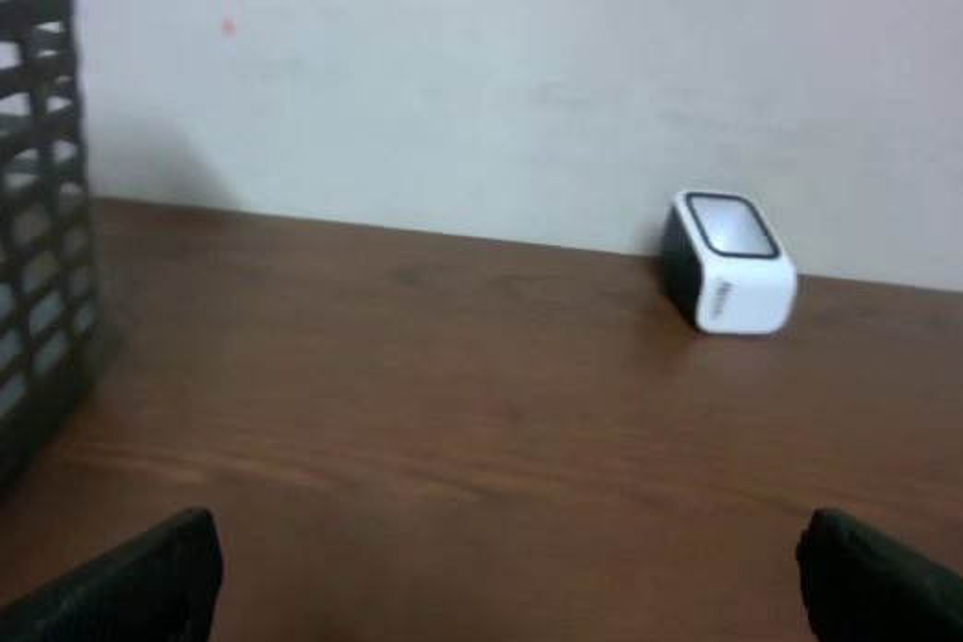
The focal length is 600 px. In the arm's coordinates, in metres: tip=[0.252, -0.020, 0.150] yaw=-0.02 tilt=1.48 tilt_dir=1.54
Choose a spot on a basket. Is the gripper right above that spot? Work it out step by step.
Basket: at (4, 270)
Spot straight below the gripper: below the picture
Error right in the picture ≈ -0.202 m
Error up in the picture ≈ 0.157 m
Picture right, in the arm's axes = (cos(yaw), sin(yaw)) = (cos(-0.02), sin(-0.02)) = (1.000, -0.020)
Picture up, in the arm's axes = (-sin(yaw), cos(yaw)) = (0.020, 1.000)
Move = error right × picture right + error up × picture up = -0.202 × (1.000, -0.020) + 0.157 × (0.020, 1.000) = (-0.199, 0.161) m
New position = tip + move = (0.252, -0.020) + (-0.199, 0.161) = (0.053, 0.141) m
Distance to move = √((-0.199)² + 0.161²) = 0.256 m
Lined up (within 0.02 m)? 0.256 ≥ 0.02, so no
